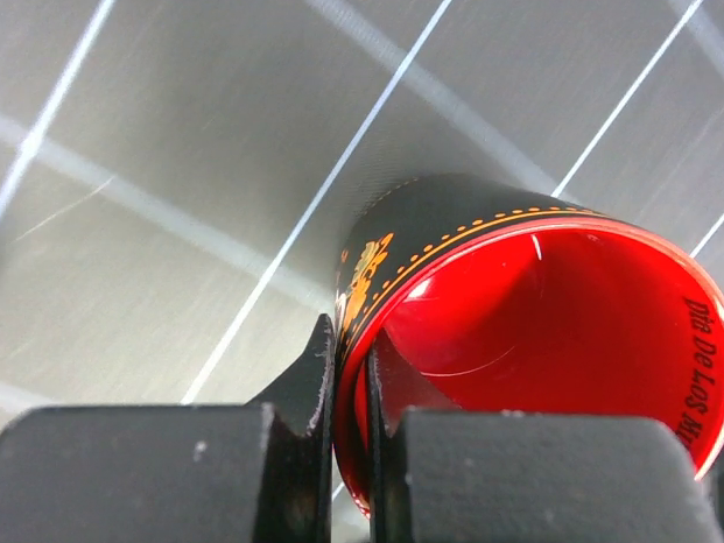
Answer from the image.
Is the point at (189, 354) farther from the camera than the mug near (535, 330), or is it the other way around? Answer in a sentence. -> That's the point at (189, 354).
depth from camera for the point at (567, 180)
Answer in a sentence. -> Its depth is about 23.7 cm.
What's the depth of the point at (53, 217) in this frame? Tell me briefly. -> 18.2 cm or so.
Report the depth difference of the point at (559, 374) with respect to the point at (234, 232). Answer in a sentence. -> Depth difference is -3.6 cm.
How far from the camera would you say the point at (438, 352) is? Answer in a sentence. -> Its depth is about 19.6 cm.
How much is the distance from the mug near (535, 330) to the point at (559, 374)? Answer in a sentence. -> My estimate is 2.3 cm.
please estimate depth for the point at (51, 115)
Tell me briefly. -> Roughly 17.1 cm.
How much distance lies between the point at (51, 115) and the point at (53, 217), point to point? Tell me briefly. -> Roughly 3.9 cm.
